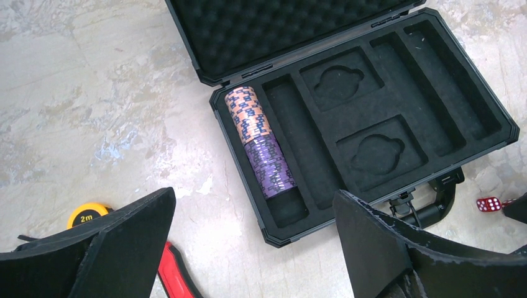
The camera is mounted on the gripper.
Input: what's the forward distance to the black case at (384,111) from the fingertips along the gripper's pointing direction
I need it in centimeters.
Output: 17.6 cm
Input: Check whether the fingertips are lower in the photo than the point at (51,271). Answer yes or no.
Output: No
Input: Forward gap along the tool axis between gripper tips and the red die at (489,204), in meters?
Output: 0.093 m
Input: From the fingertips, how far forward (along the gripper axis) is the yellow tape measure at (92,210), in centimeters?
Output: 9.1 cm
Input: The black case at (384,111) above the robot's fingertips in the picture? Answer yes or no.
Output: Yes
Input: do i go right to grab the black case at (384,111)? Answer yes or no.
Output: Yes
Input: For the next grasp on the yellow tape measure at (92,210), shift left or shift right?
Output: Left
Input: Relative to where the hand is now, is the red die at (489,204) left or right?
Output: Right
